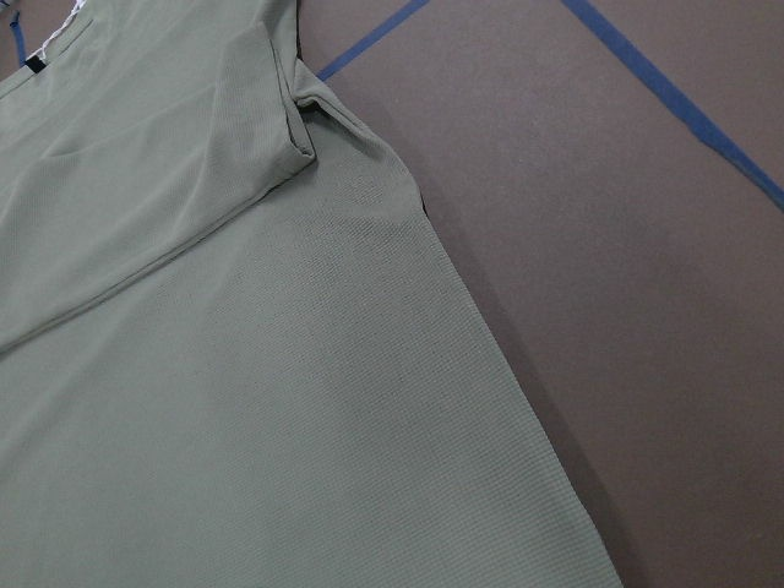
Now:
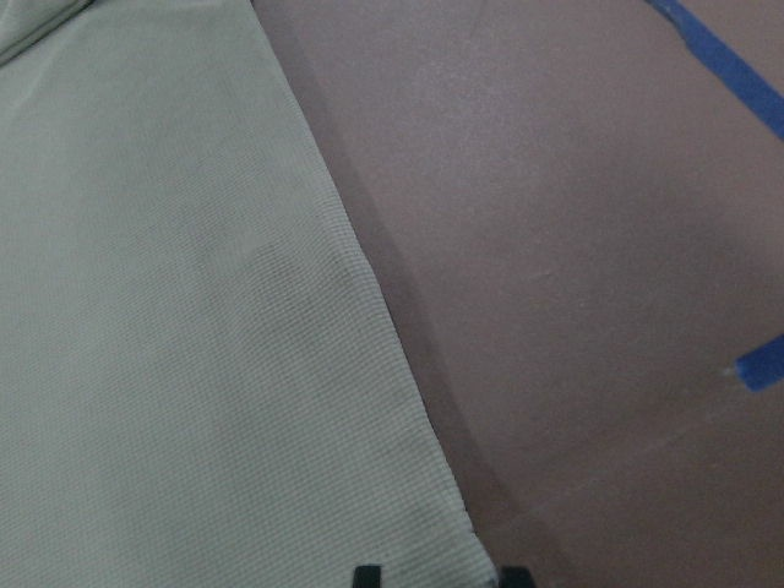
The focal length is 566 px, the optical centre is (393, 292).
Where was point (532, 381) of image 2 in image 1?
out of view
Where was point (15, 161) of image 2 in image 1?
[217, 353]
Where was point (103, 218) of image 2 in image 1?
[313, 424]
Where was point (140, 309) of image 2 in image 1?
[364, 521]
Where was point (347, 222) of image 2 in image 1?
[556, 462]
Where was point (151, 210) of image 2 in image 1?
[359, 422]
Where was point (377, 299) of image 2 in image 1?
[597, 546]
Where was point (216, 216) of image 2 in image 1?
[424, 437]
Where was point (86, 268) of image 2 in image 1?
[304, 473]
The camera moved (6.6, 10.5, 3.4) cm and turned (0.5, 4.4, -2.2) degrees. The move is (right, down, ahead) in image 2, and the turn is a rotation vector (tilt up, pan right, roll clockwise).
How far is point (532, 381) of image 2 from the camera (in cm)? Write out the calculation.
In image 1: out of view, so can't triangulate
Estimated depth ≈ 17.6 cm
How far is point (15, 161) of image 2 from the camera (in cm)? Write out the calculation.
In image 1: (217, 353)
Lens distortion: small
Corrected for the turn = (217, 353) rotated by (-0.5, -4.4, 2.2) degrees = (165, 352)
Disparity in y = 352 - 161 = 191 px
Pixels from centre = 352 - 292 = 60 px
Depth = (focal length * move down - pixels from centre * move ahead) / disparity = (566 * 10.5 - 60 * 3.4) / 191 = (5943 - 204) / 191 = 5739 / 191 = 30.0 cm
